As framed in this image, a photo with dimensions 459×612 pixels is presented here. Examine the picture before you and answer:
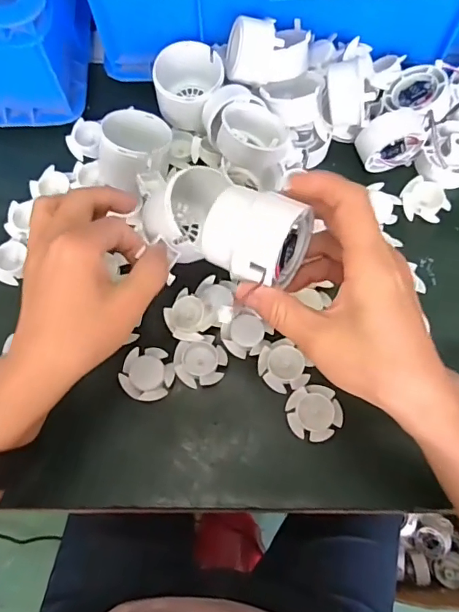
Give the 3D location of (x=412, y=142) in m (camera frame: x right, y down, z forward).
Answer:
(0.155, -0.139, 0.412)

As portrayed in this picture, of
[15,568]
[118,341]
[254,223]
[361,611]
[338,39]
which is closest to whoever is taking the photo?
[254,223]

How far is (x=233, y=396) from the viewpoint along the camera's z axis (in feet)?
1.240

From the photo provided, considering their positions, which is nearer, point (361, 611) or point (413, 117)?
point (413, 117)

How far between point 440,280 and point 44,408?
0.322 meters

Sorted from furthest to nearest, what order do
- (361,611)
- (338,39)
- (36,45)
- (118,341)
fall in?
(361,611) → (338,39) → (36,45) → (118,341)

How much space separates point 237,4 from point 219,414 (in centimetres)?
33.1

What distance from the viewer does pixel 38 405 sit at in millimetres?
270

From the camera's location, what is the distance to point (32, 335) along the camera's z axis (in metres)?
0.270

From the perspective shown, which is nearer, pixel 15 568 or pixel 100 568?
pixel 100 568

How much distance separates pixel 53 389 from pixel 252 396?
6.22 inches

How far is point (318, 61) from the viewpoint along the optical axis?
1.375ft

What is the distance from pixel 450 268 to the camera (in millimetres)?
410

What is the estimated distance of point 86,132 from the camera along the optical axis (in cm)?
44.4

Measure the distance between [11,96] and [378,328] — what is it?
378mm

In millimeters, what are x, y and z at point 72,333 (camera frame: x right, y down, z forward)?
(-88, 16, 272)

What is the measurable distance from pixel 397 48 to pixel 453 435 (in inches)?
14.07

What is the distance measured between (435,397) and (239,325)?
17.1 cm

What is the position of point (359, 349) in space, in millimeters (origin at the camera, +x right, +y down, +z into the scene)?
(67, 22, 250)

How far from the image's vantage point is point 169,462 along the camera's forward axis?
36.7cm

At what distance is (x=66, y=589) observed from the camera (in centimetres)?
52.5

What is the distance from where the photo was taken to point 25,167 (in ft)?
1.478

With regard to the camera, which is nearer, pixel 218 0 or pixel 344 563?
pixel 218 0
